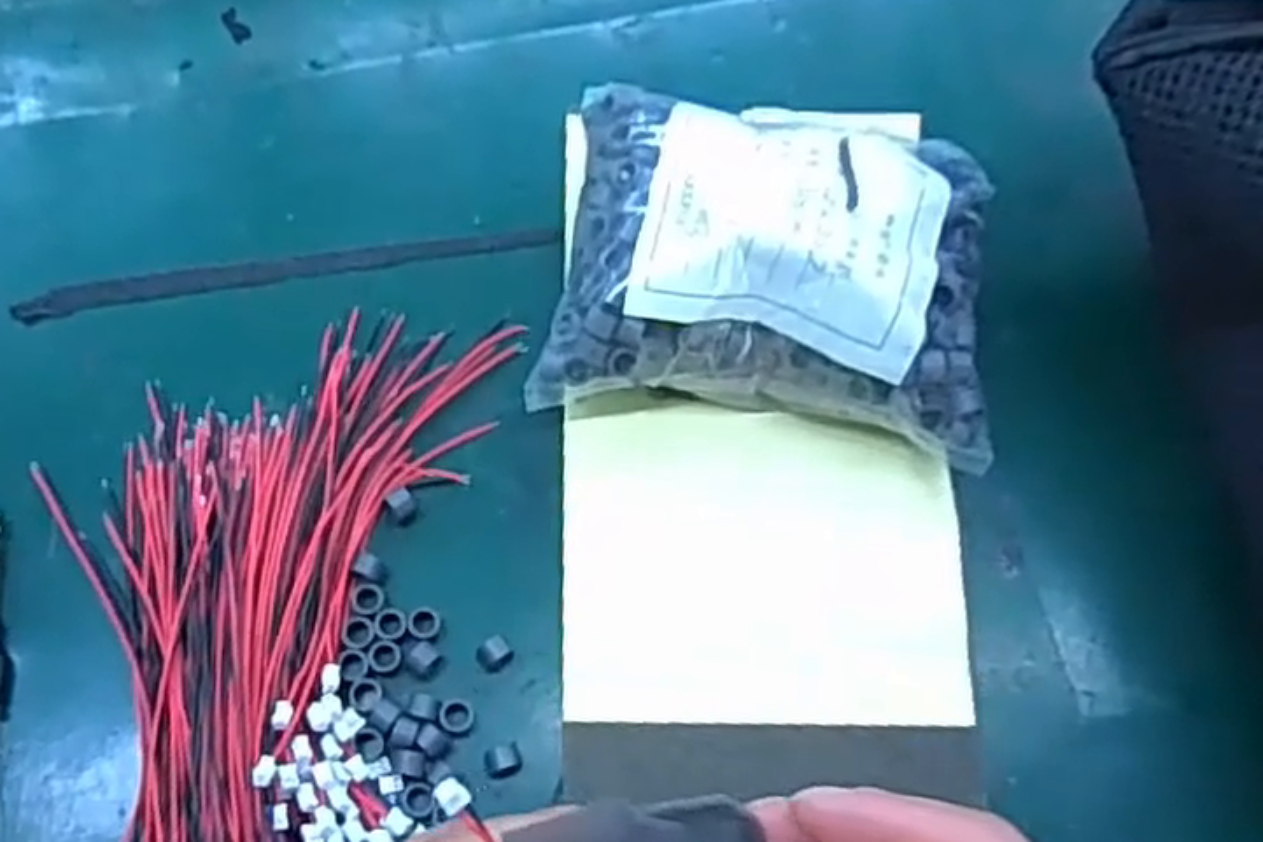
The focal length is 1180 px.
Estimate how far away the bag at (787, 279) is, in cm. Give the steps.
Endpoints: (526, 387), (993, 457)
Physical span ≈ 14.5 cm
Span in the image = sqrt((993 - 526)^2 + (457 - 387)^2) = 472 px
Distance from the camera = focal length * physical span / span in the image = 1180 * 14.5 / 472 = 36.2 cm
